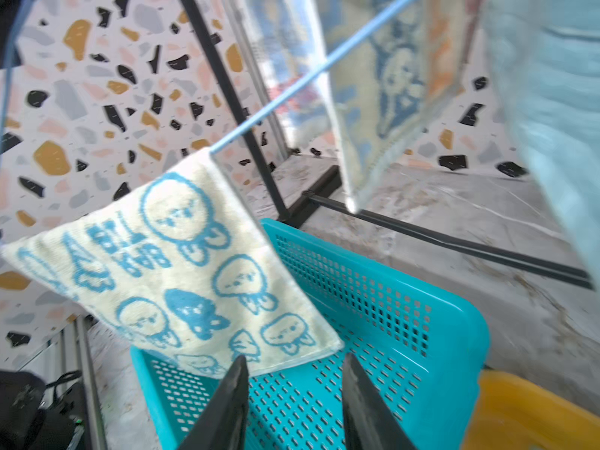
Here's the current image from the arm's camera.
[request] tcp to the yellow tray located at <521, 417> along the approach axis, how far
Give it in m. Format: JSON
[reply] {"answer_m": 0.067}
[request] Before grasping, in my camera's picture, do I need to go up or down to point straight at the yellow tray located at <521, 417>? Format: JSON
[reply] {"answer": "down"}
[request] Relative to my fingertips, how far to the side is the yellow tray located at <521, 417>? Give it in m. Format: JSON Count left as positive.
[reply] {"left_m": -0.201}
